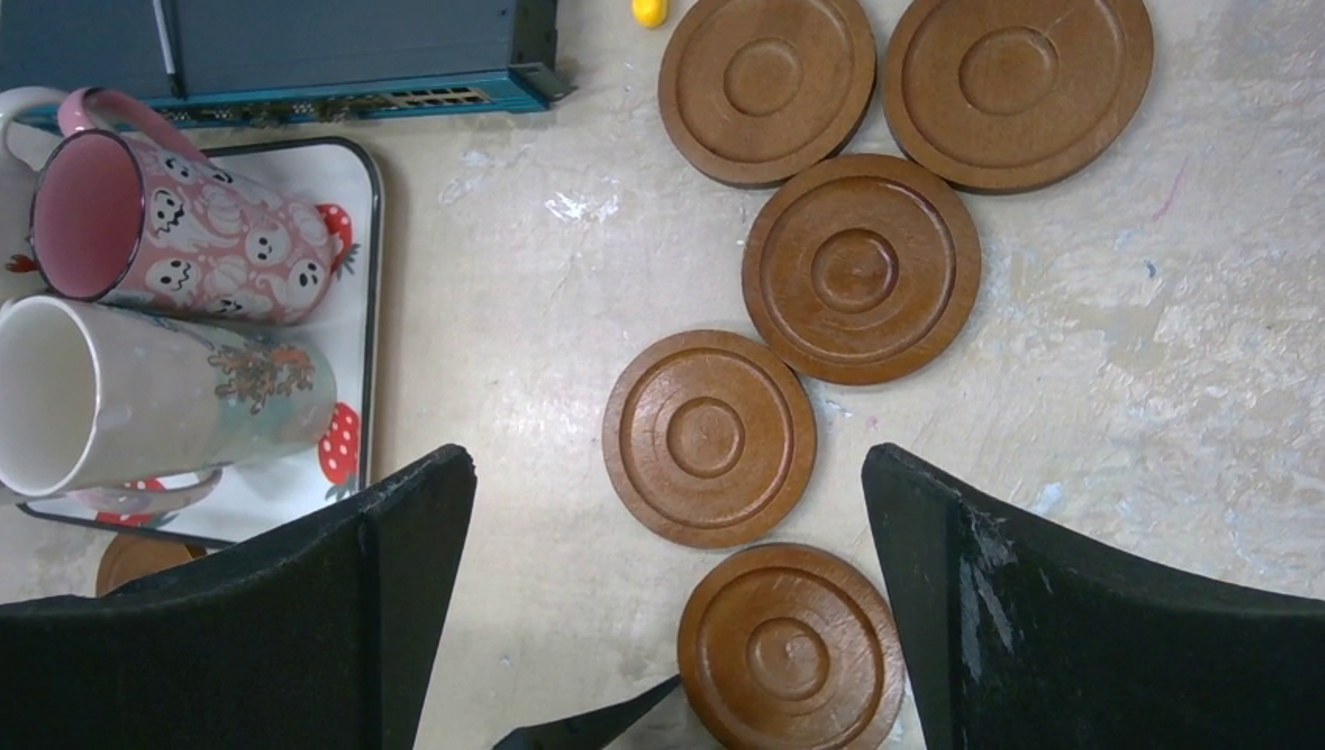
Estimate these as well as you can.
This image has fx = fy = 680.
From the camera, how far is the round dark-brown grooved wooden coaster located at x=710, y=414? Round it. Tell me briefly. Close to 34 centimetres.
Let's figure out how wide the round dark-brown grooved wooden coaster located at x=710, y=414 is. Round it. Tell me briefly. roughly 11 centimetres
depth check: the strawberry-print tray vs the pink cup, which is farther
Tell me briefly. The strawberry-print tray is the farther one.
